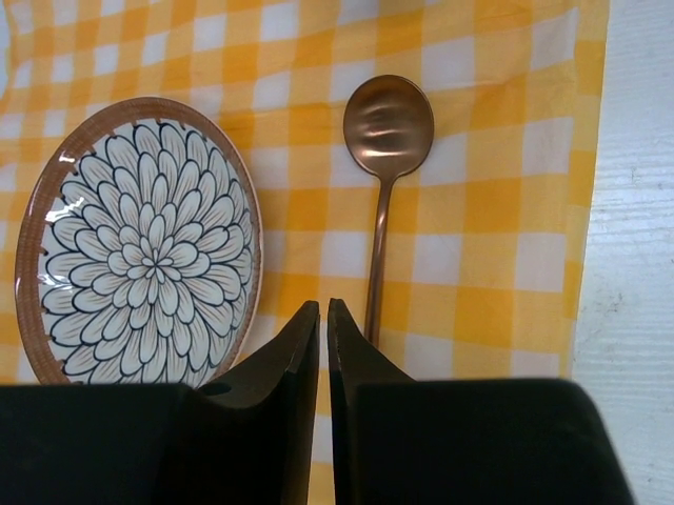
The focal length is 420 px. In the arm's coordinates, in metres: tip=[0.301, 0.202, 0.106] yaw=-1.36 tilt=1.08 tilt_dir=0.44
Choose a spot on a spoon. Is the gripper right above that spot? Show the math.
Spoon: at (382, 189)
Where the gripper would land: (386, 313)
Gap right in the picture ≈ 0.002 m
Gap up in the picture ≈ 0.065 m
Picture right, in the arm's axes = (cos(yaw), sin(yaw)) = (cos(-1.36), sin(-1.36)) = (0.209, -0.978)
Picture up, in the arm's axes = (-sin(yaw), cos(yaw)) = (0.978, 0.209)
Move = gap right * picture right + gap up * picture up = 0.002 * (0.209, -0.978) + 0.065 * (0.978, 0.209) = (0.064, 0.012) m
New position = tip + move = (0.301, 0.202) + (0.064, 0.012) = (0.365, 0.214) m
Length of the move = sqrt(0.064^2 + 0.012^2) = 0.065 m
Lined up (within 0.02 m)? 0.065 >= 0.02, so no
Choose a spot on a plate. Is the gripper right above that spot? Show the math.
Plate: at (136, 241)
Where the gripper would land: (386, 313)
Gap right in the picture ≈ -0.176 m
Gap up in the picture ≈ 0.052 m
Picture right, in the arm's axes = (cos(yaw), sin(yaw)) = (cos(-1.36), sin(-1.36)) = (0.209, -0.978)
Picture up, in the arm's axes = (-sin(yaw), cos(yaw)) = (0.978, 0.209)
Move = gap right * picture right + gap up * picture up = -0.176 * (0.209, -0.978) + 0.052 * (0.978, 0.209) = (0.014, 0.183) m
New position = tip + move = (0.301, 0.202) + (0.014, 0.183) = (0.315, 0.385) m
Length of the move = sqrt(0.014^2 + 0.183^2) = 0.184 m
Lined up (within 0.02 m)? 0.184 >= 0.02, so no
